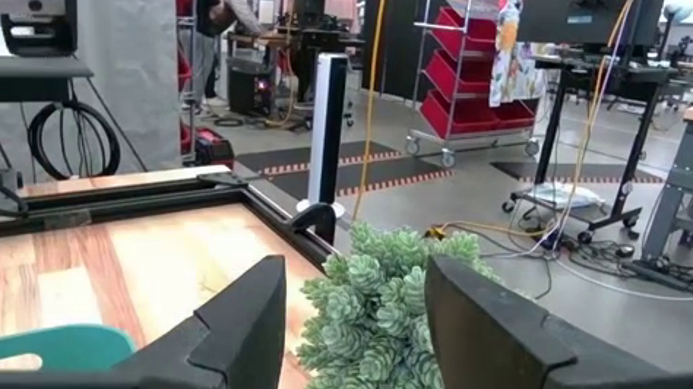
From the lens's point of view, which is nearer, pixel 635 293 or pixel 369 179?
pixel 635 293

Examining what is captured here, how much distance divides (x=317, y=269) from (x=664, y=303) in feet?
8.098

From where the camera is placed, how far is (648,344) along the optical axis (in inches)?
80.88

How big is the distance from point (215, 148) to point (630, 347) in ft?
7.012

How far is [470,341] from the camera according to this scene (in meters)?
0.083

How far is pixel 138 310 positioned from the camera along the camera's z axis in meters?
0.420

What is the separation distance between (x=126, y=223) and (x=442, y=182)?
331.2 cm

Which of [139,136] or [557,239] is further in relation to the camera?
[557,239]

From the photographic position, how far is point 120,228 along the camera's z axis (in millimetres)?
565

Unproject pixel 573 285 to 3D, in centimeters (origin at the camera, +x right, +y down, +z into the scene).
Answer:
(112.7, 45.6, 245.0)

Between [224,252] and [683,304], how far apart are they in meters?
2.596

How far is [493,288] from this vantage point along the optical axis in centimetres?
8.7

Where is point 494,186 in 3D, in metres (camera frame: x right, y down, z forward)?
(1.143, -0.063, 3.787)

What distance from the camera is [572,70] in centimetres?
284.1

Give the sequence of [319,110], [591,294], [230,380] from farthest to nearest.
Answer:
1. [319,110]
2. [591,294]
3. [230,380]

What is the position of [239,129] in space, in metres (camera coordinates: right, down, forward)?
(-1.063, -0.640, 4.590)

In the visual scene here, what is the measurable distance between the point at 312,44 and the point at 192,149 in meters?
2.725

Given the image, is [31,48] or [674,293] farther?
[674,293]

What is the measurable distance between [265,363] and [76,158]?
1.510 m

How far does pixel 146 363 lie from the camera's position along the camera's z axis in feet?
0.194

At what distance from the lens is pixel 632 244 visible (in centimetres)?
292.0

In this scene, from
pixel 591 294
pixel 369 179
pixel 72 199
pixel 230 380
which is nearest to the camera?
pixel 230 380

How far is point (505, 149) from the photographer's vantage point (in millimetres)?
4839
